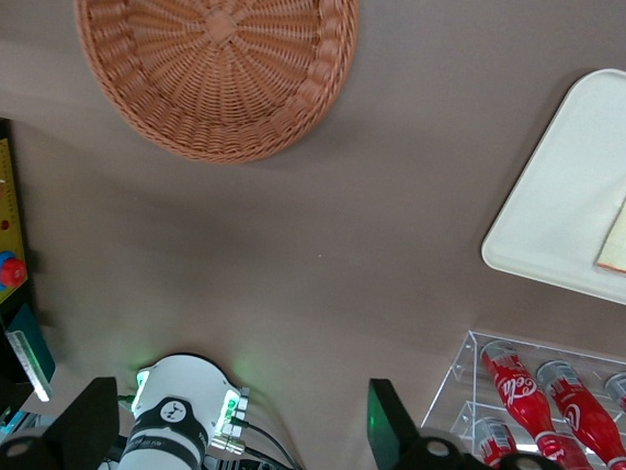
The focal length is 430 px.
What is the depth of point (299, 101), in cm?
49.2
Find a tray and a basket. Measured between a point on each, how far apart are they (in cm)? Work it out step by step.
Tray: at (561, 220), depth ≈ 55.2 cm
Basket: at (216, 63), depth ≈ 49.4 cm
Difference across the image ≈ 47.7 cm
Depth difference = 55.2 - 49.4 = 5.8 cm
Total distance = sqrt(difference across the image^2 + depth difference^2) = sqrt(47.7^2 + 5.8^2) = 48.1 cm
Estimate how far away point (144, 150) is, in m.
0.570
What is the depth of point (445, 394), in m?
0.715
